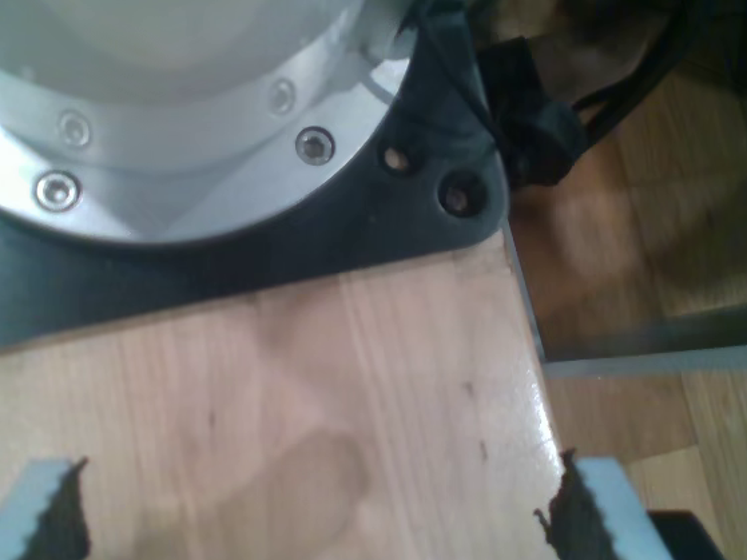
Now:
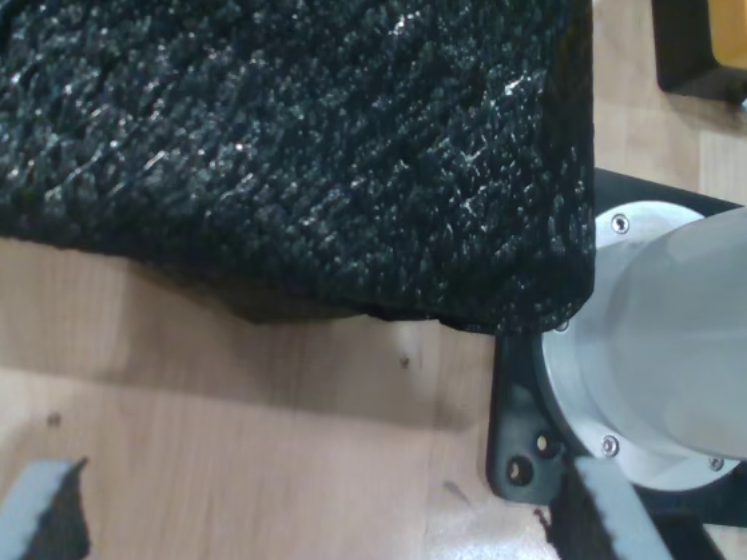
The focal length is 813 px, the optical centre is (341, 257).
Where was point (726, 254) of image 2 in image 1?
out of view
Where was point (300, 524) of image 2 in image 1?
out of view
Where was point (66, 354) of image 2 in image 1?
out of view
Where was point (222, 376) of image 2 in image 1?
out of view
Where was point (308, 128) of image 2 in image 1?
out of view
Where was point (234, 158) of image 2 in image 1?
out of view
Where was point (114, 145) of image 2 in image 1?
out of view
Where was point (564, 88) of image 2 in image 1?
out of view
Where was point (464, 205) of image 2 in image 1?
out of view
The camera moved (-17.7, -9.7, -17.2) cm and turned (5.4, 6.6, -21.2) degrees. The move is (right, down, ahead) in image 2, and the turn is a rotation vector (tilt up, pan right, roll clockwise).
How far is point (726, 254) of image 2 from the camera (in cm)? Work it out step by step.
Match in image 1: out of view, so can't triangulate
Estimated depth ~ 27.3 cm
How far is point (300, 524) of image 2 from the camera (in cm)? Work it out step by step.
Match in image 1: out of view, so can't triangulate
Estimated depth ~ 30.0 cm
